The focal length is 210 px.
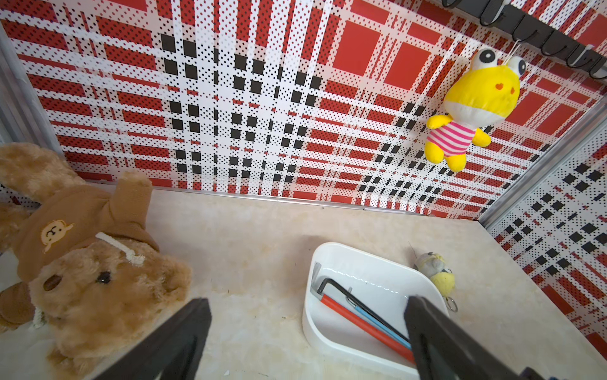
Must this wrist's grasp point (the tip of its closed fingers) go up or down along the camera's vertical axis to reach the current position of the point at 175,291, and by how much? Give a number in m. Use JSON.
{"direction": "down", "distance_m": 0.070}

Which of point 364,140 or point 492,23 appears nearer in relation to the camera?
point 492,23

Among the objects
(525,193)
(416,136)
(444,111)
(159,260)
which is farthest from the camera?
(525,193)

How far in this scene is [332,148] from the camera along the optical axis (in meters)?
0.530

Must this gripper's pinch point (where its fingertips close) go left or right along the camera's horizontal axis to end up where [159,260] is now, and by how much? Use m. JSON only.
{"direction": "left", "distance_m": 0.189}

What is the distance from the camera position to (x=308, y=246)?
46.9cm

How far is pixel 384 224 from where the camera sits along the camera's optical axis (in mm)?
605

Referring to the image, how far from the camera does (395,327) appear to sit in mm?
385

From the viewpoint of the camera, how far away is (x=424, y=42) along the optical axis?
40.4 centimetres

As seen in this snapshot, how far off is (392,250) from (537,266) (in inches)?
19.19

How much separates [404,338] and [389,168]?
1.260 feet

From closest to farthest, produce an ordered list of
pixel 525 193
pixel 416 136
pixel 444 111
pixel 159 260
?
1. pixel 159 260
2. pixel 444 111
3. pixel 416 136
4. pixel 525 193

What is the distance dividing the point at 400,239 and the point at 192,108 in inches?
22.42

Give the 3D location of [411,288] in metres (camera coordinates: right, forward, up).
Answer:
(0.214, 0.430, -0.191)

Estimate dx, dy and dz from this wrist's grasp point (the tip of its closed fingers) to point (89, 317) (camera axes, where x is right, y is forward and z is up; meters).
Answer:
(-0.223, 0.123, -0.074)

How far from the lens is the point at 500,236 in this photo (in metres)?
0.725

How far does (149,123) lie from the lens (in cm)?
41.3

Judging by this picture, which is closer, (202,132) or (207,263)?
(207,263)

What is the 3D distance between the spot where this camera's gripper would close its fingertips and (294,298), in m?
0.308

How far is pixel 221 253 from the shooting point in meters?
0.397

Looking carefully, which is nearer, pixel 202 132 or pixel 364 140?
pixel 202 132

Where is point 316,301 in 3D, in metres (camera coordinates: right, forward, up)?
(0.019, 0.380, -0.190)

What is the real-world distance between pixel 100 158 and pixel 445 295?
77.8cm

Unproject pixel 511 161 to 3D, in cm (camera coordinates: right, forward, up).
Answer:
(62.6, 64.7, 7.6)

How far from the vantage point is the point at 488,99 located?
1.256ft

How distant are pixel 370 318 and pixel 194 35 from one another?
0.535 m

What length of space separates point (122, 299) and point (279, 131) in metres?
0.367
